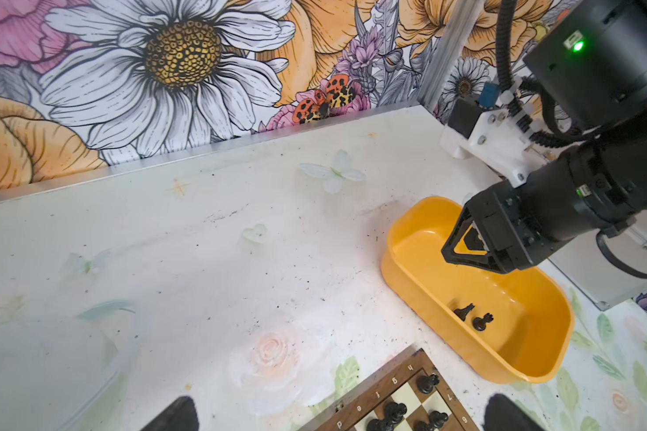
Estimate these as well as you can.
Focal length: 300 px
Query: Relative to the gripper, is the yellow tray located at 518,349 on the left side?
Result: No
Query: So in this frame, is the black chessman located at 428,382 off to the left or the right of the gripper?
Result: Right
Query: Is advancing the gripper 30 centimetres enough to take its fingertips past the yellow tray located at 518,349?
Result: Yes
